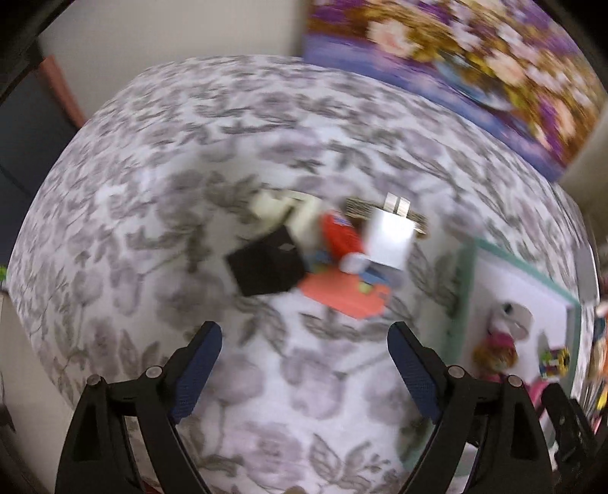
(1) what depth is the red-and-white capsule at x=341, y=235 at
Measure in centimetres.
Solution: 17.6 centimetres.
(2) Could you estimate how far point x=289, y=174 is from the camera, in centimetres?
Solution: 23.4 centimetres.
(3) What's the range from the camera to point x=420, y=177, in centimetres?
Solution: 23.3 centimetres.
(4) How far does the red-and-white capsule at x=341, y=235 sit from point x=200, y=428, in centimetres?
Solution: 20.8 centimetres.
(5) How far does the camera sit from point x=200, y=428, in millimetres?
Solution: 153 millimetres.
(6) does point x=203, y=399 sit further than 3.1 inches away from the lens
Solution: Yes.
